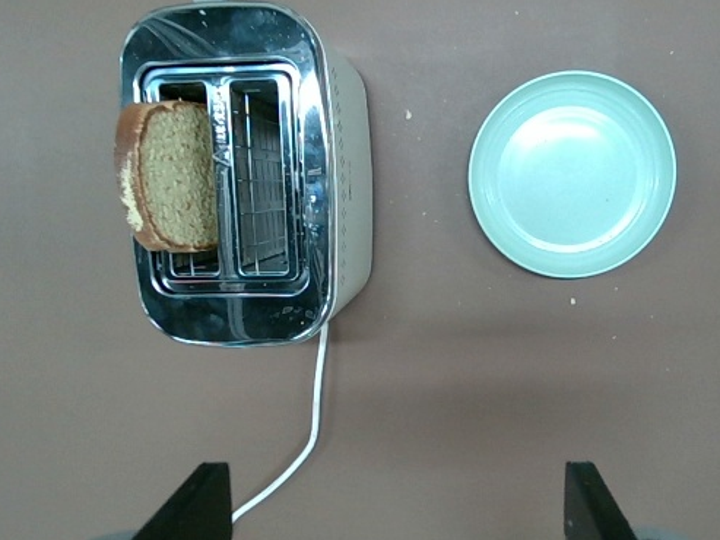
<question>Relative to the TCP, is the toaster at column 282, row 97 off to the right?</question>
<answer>no</answer>
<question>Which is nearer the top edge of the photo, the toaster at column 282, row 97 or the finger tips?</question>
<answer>The toaster at column 282, row 97 is closer to the top edge than the finger tips.</answer>
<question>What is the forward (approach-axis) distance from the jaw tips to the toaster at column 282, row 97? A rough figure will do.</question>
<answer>Around 24 centimetres forward.</answer>
